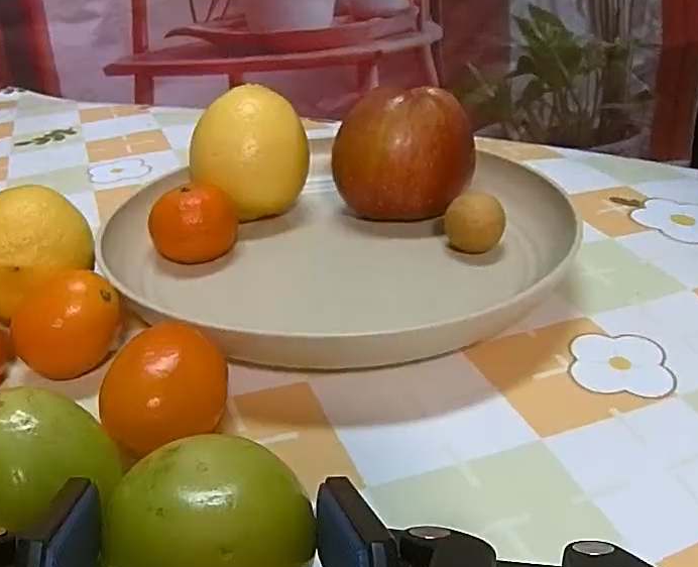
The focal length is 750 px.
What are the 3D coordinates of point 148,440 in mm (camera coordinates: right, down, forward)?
(-55, 44, 202)

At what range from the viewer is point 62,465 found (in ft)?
0.527

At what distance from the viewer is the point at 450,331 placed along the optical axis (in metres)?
0.230

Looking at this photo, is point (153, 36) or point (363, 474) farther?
point (153, 36)

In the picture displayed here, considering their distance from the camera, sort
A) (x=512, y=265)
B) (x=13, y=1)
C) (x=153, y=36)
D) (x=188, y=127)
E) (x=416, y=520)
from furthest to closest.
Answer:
(x=153, y=36) > (x=13, y=1) > (x=188, y=127) > (x=512, y=265) > (x=416, y=520)

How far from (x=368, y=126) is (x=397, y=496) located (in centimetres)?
17.8

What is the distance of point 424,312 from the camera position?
280 mm

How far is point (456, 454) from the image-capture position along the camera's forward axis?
0.706 ft

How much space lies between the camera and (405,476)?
20.9 cm

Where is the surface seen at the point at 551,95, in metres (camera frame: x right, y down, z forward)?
(0.320, -0.290, 1.121)

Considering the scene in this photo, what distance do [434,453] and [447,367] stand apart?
0.143 ft

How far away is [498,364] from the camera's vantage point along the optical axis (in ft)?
0.838

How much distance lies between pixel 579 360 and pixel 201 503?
16.7 cm

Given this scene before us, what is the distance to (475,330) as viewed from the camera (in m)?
0.237

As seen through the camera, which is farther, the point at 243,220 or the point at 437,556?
the point at 243,220

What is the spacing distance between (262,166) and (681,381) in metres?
0.197

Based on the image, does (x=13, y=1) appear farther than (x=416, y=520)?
Yes

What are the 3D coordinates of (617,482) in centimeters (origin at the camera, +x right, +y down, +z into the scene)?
(7.9, 5.5, 20.1)

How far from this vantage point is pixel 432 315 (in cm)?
27.8

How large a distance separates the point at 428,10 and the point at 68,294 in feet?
2.888

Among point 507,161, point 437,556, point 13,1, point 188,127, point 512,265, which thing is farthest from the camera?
point 13,1

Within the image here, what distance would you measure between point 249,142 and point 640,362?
0.189 metres

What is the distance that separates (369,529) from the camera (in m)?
0.115
